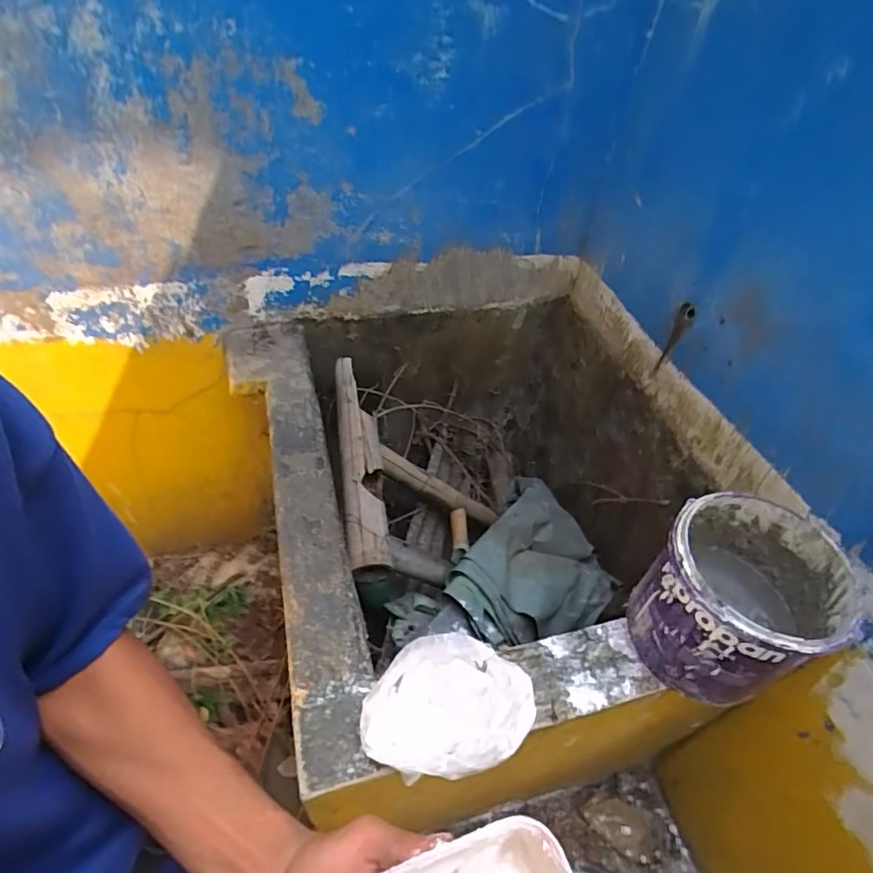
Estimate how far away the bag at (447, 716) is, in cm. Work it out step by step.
Opposite edges: (361, 707), (536, 706)
True span ~ 19.2 cm
Span in the image = sqrt((536 - 361)**2 + (707 - 706)**2) = 175 px
Focal length ~ 530 px
Distance = focal length * true span / span in the image = 530 * 19.2 / 175 = 58.1 cm
